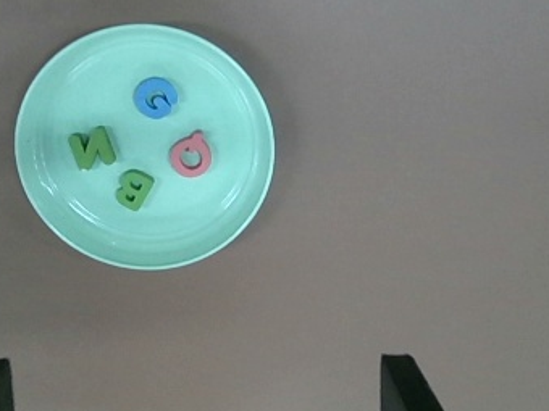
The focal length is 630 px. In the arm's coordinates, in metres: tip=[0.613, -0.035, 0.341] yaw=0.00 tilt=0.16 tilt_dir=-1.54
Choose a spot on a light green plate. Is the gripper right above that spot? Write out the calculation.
Light green plate: pixel (226, 211)
Spot straight below the gripper: (217, 98)
Offset right in the image ≈ 0.006 m
Offset up in the image ≈ -0.093 m
Image right, in the arm's axes = (cos(yaw), sin(yaw)) = (cos(0.00), sin(0.00)) = (1.000, 0.000)
Image up, in the arm's axes = (-sin(yaw), cos(yaw)) = (0.000, 1.000)
Move = offset right × image right + offset up × image up = 0.006 × (1.000, 0.000) + (-0.093) × (0.000, 1.000) = (0.006, -0.093) m
Goal = tip + move = (0.613, -0.035) + (0.006, -0.093) = (0.619, -0.128) m
Distance to move = √(0.006² + (-0.093)²) = 0.093 m
Lined up (within 0.02 m)? 0.093 ≥ 0.02, so no
